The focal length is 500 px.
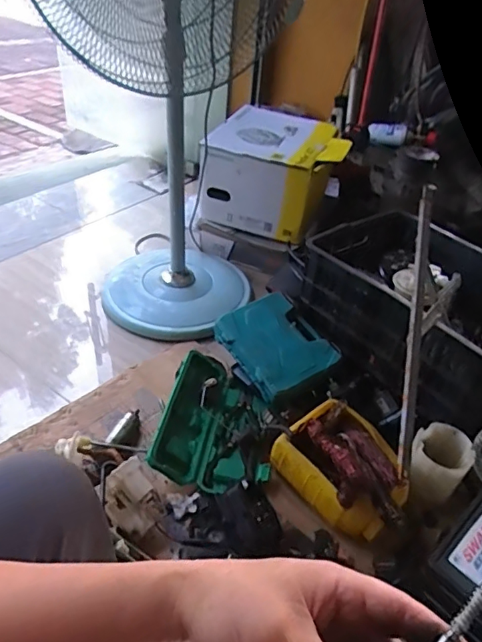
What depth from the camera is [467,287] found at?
3.940 feet

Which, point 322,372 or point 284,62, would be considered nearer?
point 322,372

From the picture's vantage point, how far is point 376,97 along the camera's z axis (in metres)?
1.702

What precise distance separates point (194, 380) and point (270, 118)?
36.83 inches

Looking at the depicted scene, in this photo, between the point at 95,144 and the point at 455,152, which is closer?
the point at 455,152

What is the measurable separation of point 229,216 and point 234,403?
60.5cm

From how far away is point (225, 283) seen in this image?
1.357 meters

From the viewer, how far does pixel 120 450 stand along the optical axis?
2.870 ft

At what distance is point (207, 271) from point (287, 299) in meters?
0.306

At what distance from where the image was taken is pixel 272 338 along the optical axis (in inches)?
43.06

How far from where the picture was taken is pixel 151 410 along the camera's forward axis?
3.418 ft

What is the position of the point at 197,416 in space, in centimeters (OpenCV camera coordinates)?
(-8.4, 18.7, 98.2)

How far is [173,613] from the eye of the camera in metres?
0.273

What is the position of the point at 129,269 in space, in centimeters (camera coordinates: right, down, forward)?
(-31.8, -14.5, 142.4)

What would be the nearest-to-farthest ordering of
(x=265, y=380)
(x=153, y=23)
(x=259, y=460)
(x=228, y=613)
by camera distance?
1. (x=228, y=613)
2. (x=259, y=460)
3. (x=265, y=380)
4. (x=153, y=23)

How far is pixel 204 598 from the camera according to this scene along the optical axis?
0.267m

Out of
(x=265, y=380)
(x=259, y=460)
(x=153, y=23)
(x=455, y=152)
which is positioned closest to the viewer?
(x=259, y=460)

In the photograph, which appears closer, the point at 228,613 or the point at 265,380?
the point at 228,613

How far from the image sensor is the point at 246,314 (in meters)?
1.125

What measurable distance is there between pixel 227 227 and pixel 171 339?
38.2 centimetres

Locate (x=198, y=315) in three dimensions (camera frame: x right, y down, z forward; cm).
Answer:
(-11.1, -1.3, 130.8)

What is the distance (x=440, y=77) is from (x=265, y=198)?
765 millimetres

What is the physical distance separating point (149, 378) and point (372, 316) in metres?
0.510
